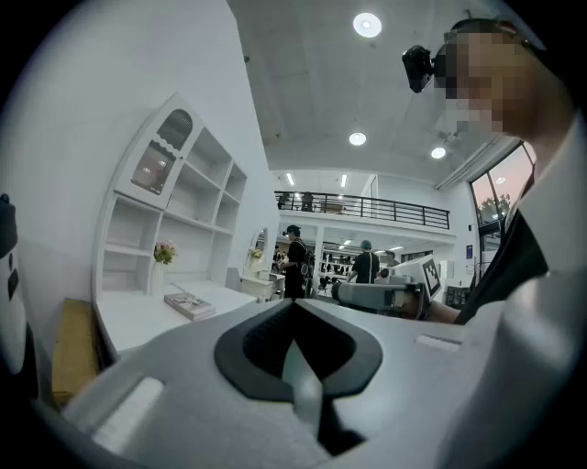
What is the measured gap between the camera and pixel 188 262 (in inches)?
41.31

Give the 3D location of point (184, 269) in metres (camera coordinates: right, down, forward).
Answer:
(-0.947, 0.324, 1.013)

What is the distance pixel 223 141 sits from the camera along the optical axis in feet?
4.015

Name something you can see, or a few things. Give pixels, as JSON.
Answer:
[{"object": "arched door", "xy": [157, 155]}]

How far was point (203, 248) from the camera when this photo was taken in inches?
47.52

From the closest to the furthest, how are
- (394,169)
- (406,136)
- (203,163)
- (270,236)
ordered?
(203,163)
(270,236)
(406,136)
(394,169)

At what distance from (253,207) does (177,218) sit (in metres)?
1.320

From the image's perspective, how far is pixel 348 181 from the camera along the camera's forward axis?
6037mm

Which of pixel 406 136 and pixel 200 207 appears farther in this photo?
pixel 406 136

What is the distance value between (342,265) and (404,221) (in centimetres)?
289.2

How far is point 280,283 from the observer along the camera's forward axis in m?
2.165

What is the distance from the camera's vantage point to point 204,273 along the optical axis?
4.058 ft

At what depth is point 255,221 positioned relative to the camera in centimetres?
217.7

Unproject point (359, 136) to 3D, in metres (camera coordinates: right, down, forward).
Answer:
(1.963, -2.892, 3.396)

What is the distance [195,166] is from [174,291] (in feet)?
3.309

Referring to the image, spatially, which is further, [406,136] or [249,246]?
[406,136]

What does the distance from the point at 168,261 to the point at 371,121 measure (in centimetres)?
587.6

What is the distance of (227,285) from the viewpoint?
5.197ft
